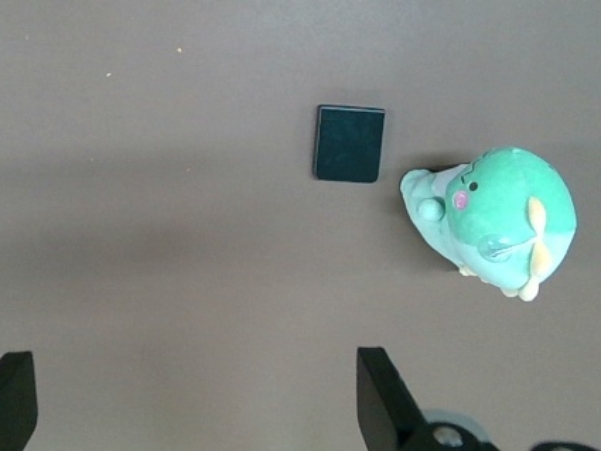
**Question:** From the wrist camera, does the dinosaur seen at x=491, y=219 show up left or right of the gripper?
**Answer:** Right.

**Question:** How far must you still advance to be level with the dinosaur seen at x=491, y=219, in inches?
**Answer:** About 11.3 inches along the axis.

